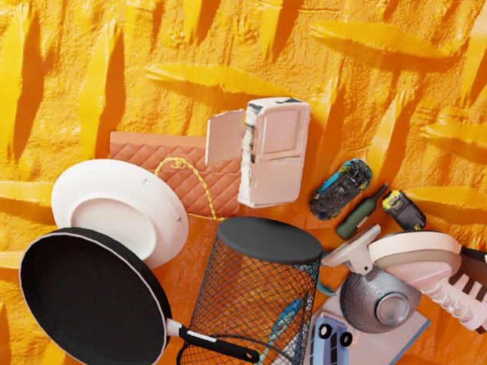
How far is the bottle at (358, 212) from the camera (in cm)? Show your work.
Edges: (387, 184), (338, 237)
True size ~ 10.6 cm
Size in pixels = sqrt((387 - 338)**2 + (237 - 184)**2) = 72 px
Focal length ~ 720 px
Distance from the camera = focal length * true size / size in pixels = 720 * 10.6 / 72 = 106.0 cm
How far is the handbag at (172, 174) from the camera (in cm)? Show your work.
Edges: (109, 157), (239, 165)
True size ~ 17.6 cm
Size in pixels = sqrt((239 - 109)**2 + (165 - 157)**2) = 130 px
Distance from the camera = focal length * true size / size in pixels = 720 * 17.6 / 130 = 97.5 cm
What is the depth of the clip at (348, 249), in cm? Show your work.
Edges: (323, 265), (380, 226)
True size ~ 10.4 cm
Size in pixels = sqrt((380 - 323)**2 + (265 - 226)**2) = 69 px
Distance from the camera = focal length * true size / size in pixels = 720 * 10.4 / 69 = 108.5 cm
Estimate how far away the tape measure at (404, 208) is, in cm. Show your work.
Edges: (388, 193), (422, 229)
True size ~ 7.3 cm
Size in pixels = sqrt((422 - 388)**2 + (229 - 193)**2) = 50 px
Distance from the camera = focal length * true size / size in pixels = 720 * 7.3 / 50 = 105.1 cm
